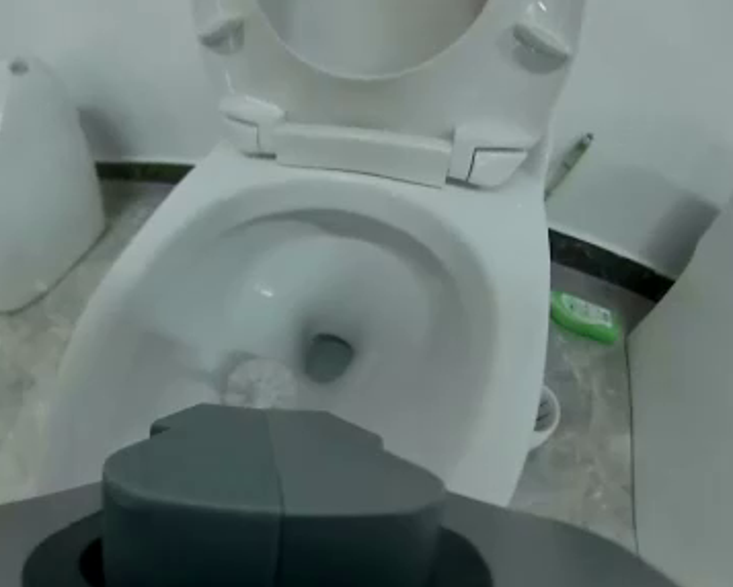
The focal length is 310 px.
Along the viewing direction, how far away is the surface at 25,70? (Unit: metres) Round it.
approximately 0.35 metres

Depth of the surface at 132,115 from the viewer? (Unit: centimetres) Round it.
approximately 72 centimetres

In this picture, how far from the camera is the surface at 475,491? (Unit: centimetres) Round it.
approximately 16 centimetres

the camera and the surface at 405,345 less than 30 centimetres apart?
no

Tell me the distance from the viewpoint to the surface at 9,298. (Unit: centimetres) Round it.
approximately 51 centimetres

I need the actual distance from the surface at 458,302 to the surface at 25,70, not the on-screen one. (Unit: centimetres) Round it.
approximately 101 centimetres

